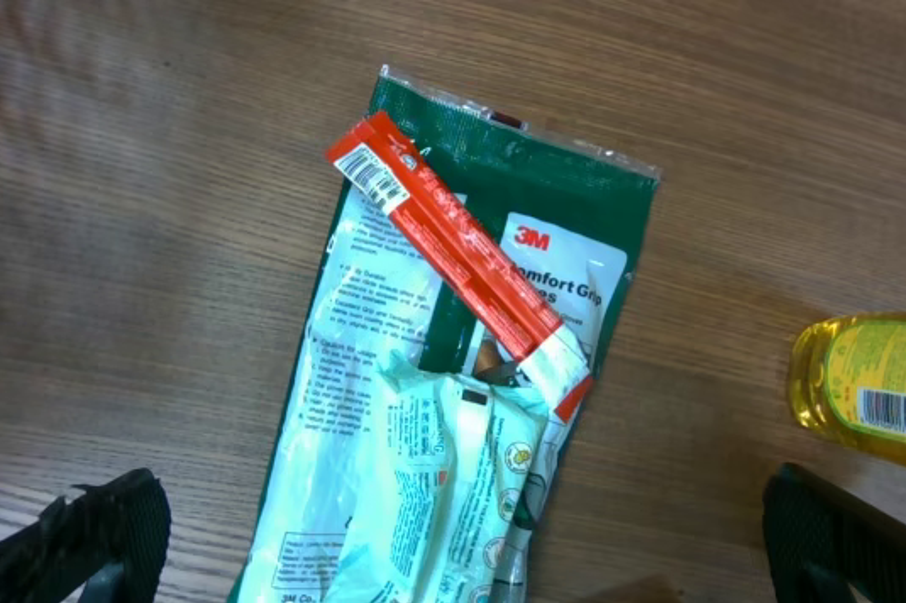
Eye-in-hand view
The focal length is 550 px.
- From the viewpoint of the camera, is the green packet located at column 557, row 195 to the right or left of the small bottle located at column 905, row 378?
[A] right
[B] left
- [B] left
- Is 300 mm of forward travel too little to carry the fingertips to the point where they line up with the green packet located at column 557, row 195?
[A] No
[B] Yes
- [A] No
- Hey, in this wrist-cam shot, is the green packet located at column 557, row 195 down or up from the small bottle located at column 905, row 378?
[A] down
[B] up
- [B] up
